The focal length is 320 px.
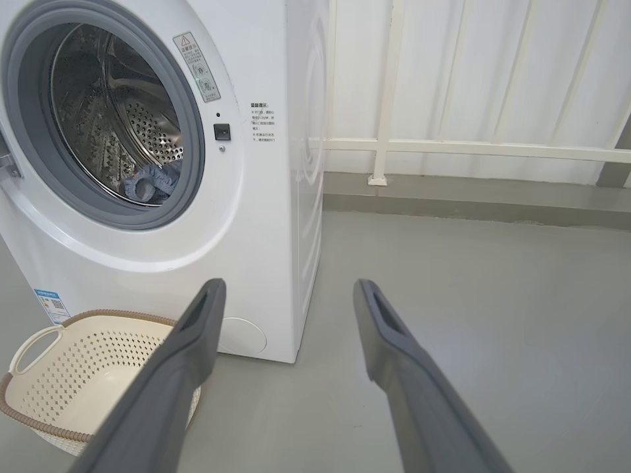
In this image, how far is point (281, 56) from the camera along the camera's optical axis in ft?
1.100

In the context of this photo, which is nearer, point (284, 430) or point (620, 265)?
point (284, 430)

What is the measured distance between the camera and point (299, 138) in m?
0.438

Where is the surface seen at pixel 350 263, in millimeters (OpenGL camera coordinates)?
(95, -75, -915)

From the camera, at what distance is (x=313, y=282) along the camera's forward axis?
2.646ft

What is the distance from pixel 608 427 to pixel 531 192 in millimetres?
834

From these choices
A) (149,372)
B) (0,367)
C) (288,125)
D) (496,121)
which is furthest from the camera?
(496,121)

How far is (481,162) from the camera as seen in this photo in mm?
1237

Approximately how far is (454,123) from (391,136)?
8.03 inches

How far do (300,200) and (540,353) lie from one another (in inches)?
22.12

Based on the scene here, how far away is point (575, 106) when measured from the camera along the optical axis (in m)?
1.076

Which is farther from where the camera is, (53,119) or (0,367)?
(0,367)

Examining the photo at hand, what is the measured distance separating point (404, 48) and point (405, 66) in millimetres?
51

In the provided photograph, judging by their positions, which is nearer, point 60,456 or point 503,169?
point 60,456

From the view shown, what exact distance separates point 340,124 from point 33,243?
94.8 cm

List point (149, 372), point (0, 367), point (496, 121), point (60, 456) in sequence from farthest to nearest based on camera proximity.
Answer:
1. point (496, 121)
2. point (0, 367)
3. point (60, 456)
4. point (149, 372)

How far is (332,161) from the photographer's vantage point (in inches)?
48.96

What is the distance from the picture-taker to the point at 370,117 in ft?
3.670

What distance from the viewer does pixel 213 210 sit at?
18.22 inches

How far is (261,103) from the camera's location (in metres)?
0.361

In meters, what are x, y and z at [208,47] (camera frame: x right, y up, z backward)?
(-0.121, 0.215, -0.349)

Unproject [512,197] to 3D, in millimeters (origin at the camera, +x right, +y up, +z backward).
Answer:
(655, 132, -1147)

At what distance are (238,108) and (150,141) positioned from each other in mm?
442
